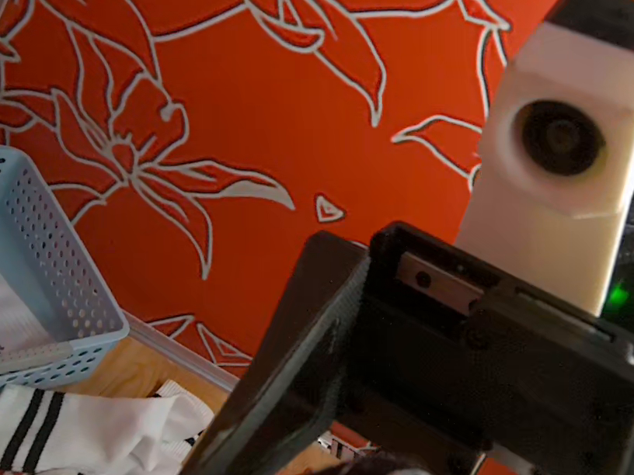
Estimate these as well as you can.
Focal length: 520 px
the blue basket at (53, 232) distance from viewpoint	0.699 m
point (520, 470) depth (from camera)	0.168 m
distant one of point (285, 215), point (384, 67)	point (285, 215)
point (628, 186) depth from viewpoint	0.131 m
